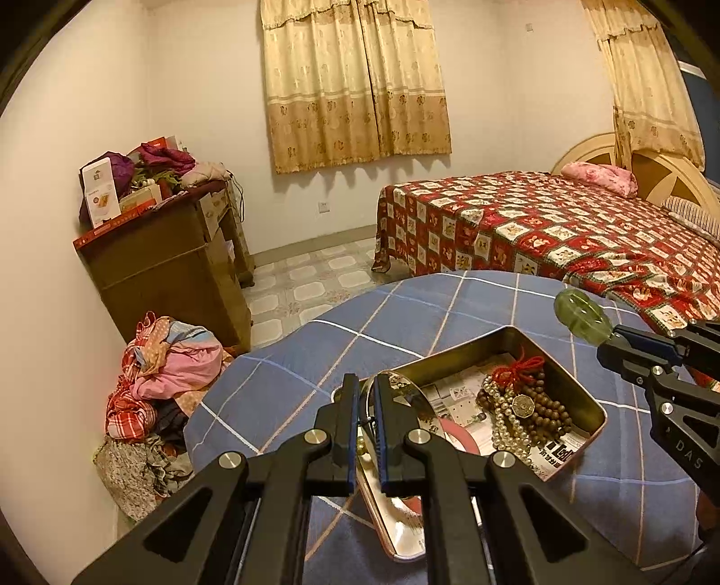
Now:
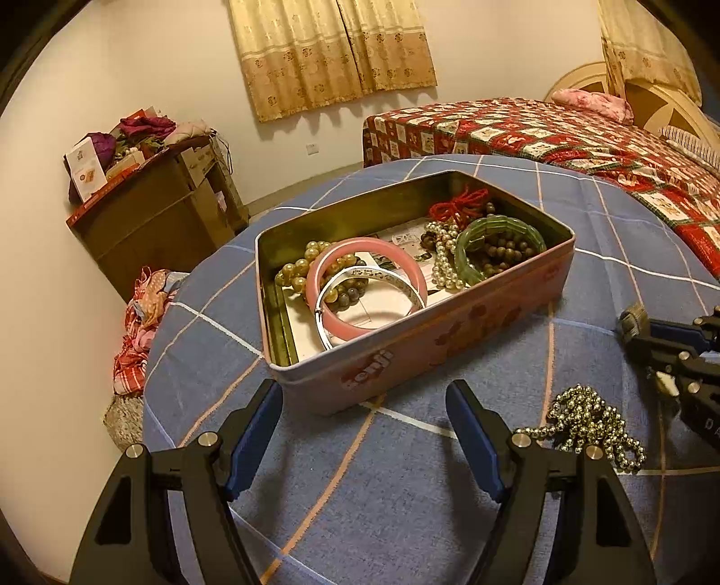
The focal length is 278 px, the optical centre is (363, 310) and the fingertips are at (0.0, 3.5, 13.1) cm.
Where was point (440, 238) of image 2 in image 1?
[498, 404]
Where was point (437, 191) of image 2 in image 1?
[492, 342]
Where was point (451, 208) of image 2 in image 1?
[511, 374]
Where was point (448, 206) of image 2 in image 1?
[508, 371]
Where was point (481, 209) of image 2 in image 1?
[533, 374]
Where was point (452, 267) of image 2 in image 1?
[511, 436]
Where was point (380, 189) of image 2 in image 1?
[447, 350]
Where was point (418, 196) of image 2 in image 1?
[477, 351]
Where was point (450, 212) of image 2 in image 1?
[509, 378]
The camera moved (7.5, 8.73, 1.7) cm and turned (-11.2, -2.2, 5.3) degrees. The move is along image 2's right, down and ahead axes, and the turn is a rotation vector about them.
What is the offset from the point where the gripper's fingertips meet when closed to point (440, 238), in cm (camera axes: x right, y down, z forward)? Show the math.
Same point in image 1: (498, 404)
Lens distortion: too large to triangulate
Depth by eye ≈ 21.2 cm
Right of the camera ≈ 6.2 cm
Down from the camera ≈ -5.8 cm
Offset = (right, down, depth) - fingertips = (6.2, -5.8, 21.2) - (0.0, 3.5, 13.1) = (6.2, -9.3, 8.1) cm
Between the fingers? no
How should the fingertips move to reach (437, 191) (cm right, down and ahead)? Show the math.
Same point in image 1: (492, 342)
Lens distortion: too large to triangulate
Depth by eye ≈ 24.9 cm
Right of the camera ≈ 7.3 cm
Down from the camera ≈ -11.7 cm
Offset = (right, down, depth) - fingertips = (7.3, -11.7, 24.9) - (0.0, 3.5, 13.1) = (7.3, -15.2, 11.8) cm
Between the fingers? no
